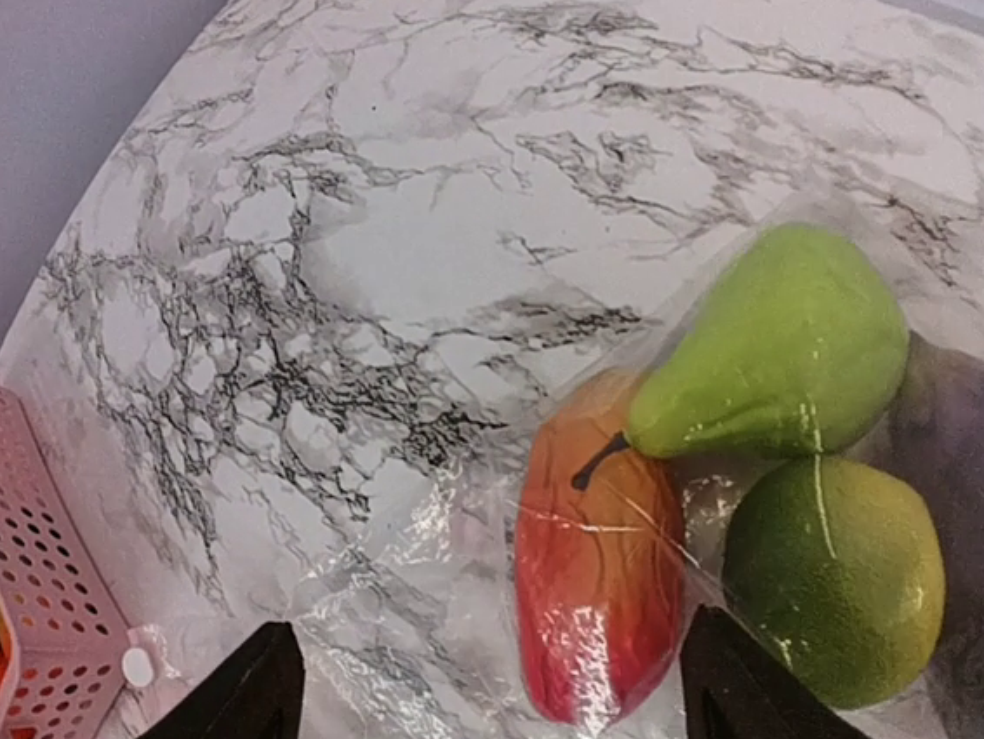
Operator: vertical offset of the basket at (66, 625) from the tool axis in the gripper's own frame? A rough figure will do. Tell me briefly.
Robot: A correction of 0.13m down.
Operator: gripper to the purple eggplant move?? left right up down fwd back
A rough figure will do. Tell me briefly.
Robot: Roughly 0.13m to the right, 0.01m up and 0.04m forward.
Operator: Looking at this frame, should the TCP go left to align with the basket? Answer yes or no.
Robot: yes
